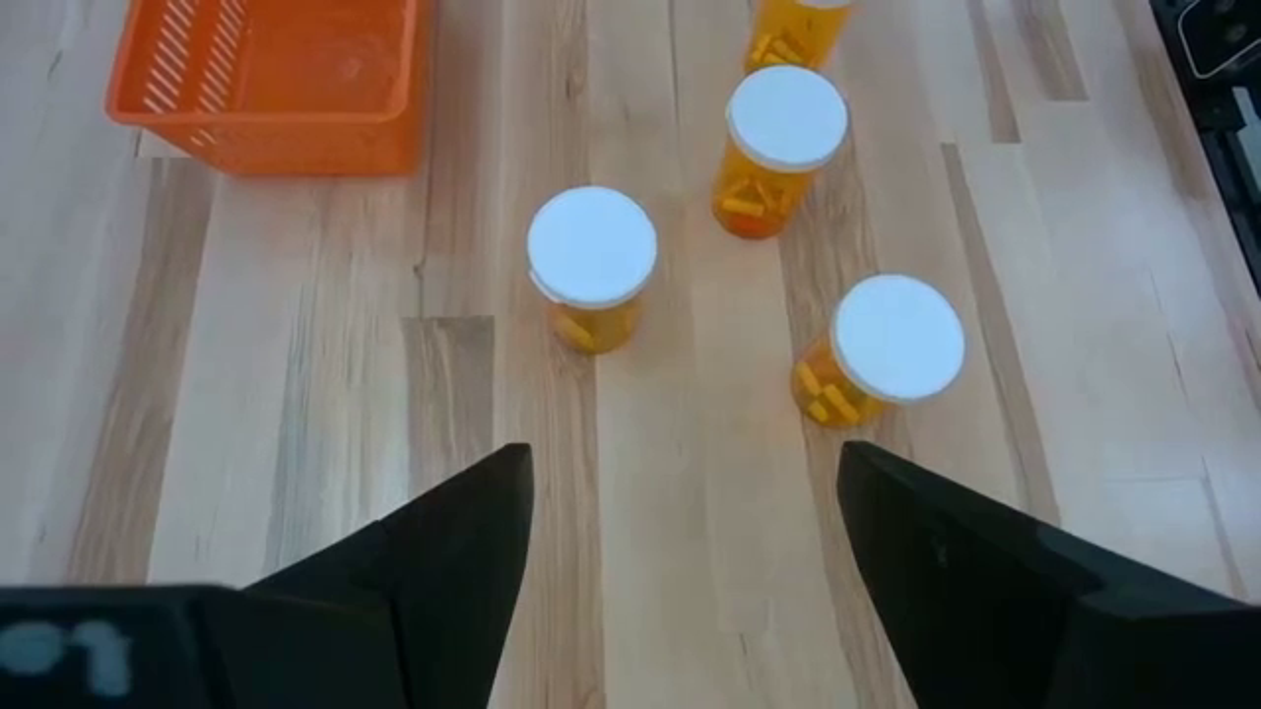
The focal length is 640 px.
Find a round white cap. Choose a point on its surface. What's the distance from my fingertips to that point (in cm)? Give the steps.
Where the fingertips would meet: at (694, 472), depth: about 11.0 cm
Round white cap: at (899, 345), depth: about 21.5 cm
Forward = object depth - fingertip depth = 21.5 - 11.0 = 10.5 cm
Right of the fingertips: about 7.9 cm
Down from the fingertips: about -2.4 cm
Distance = sqrt(forward^2 + right^2 + down^2) = sqrt(10.5^2 + 7.9^2 + (-2.4)^2) = 13.4 cm
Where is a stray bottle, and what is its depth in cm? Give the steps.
Pixel: (785, 109)
Edge pixels: (718, 219), (817, 75)
Size in the image = sqrt((817 - 718)^2 + (219 - 75)^2) = 175 px
Actual size: about 7.3 cm
Distance = focal length * actual size / size in the image = 640 * 7.3 / 175 = 26.7 cm
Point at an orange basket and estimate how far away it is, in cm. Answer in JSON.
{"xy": [272, 81], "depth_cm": 30.9}
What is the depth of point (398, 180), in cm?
29.9
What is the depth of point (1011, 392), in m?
0.283
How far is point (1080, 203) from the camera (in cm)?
31.5
